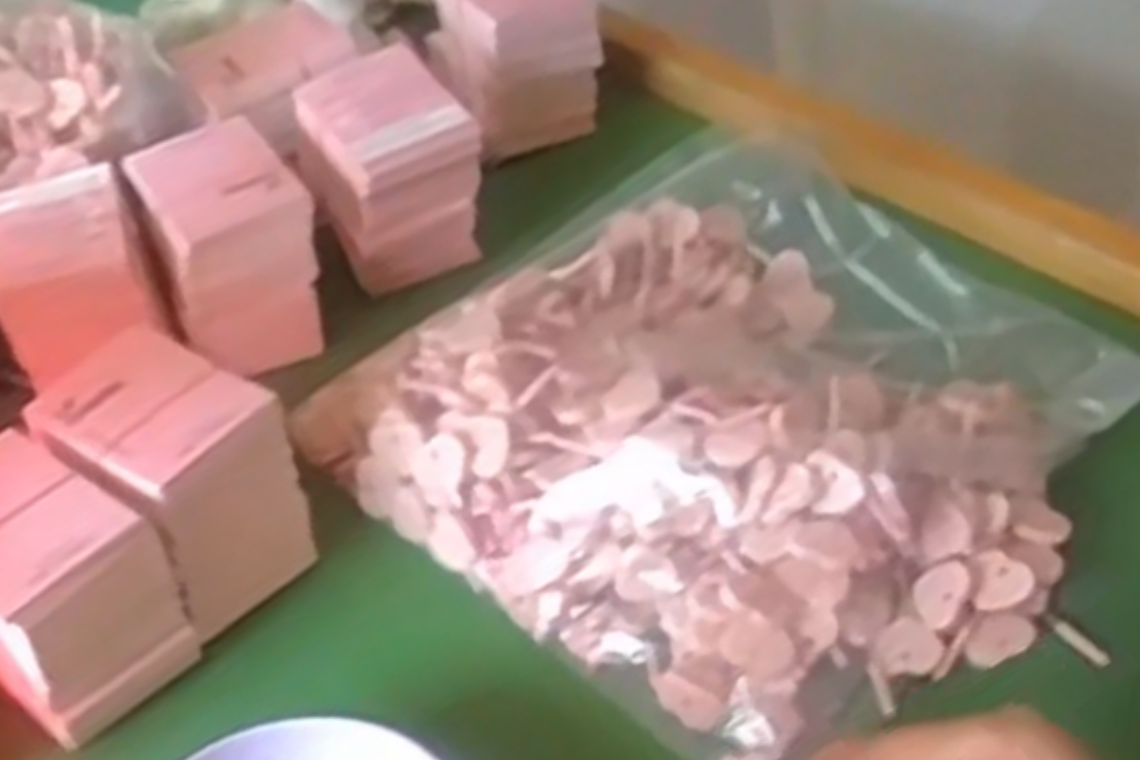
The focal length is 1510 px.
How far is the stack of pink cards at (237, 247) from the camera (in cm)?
57.8
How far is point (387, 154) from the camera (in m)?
0.568
